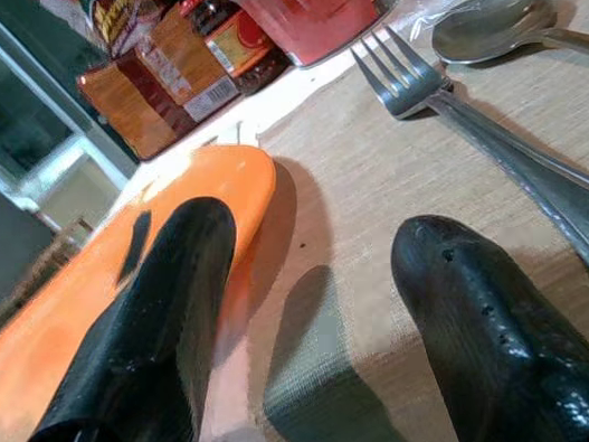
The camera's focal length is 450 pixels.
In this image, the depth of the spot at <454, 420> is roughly 0.086 meters.
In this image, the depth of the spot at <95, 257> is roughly 0.324 meters.
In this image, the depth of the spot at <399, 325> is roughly 0.106 meters.
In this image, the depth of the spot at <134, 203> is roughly 0.358 meters.
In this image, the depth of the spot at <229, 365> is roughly 0.135 meters.
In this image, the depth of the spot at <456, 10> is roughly 0.198 meters.
